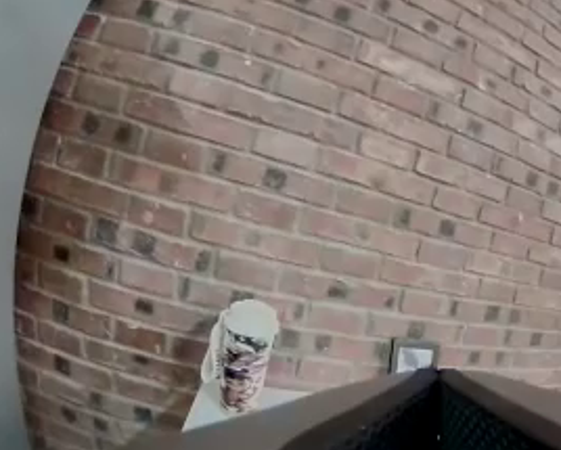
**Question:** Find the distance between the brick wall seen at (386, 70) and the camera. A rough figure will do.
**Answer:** 547 mm

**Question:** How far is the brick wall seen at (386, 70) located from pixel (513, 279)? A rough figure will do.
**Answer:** 544 mm

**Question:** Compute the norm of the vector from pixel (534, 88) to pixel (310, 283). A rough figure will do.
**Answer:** 667 mm

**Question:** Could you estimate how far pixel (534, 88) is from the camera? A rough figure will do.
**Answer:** 528 mm

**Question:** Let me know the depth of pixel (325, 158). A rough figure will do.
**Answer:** 569 mm

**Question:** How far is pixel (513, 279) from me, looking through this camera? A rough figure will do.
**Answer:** 574 mm

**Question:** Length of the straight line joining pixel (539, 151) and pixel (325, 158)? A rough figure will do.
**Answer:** 496 mm

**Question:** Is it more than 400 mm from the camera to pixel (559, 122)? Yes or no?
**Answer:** yes

